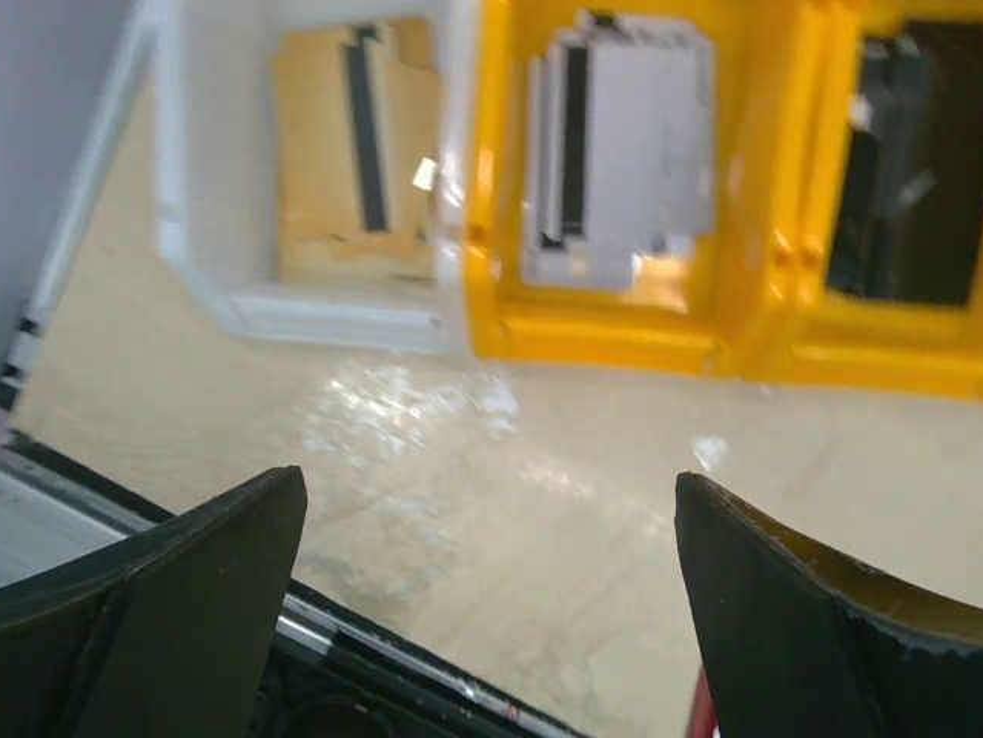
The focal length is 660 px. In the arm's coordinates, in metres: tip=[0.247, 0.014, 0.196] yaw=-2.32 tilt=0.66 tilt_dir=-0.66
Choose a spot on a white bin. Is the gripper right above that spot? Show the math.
White bin: pixel (220, 34)
Where the gripper would land: (527, 355)
Gap right in the image ≈ -0.124 m
Gap up in the image ≈ 0.138 m
Image right, in the arm's axes = (cos(yaw), sin(yaw)) = (cos(-2.32), sin(-2.32)) = (-0.681, -0.732)
Image up, in the arm's axes = (-sin(yaw), cos(yaw)) = (0.732, -0.681)
Move = gap right · image right + gap up · image up = -0.124 · (-0.681, -0.732) + 0.138 · (0.732, -0.681) = (0.185, -0.003) m
New position = tip + move = (0.247, 0.014) + (0.185, -0.003) = (0.432, 0.011) m
Length of the move = √(0.185² + (-0.003)²) = 0.185 m
Lined up (within 0.02 m)? 0.185 ≥ 0.02, so no
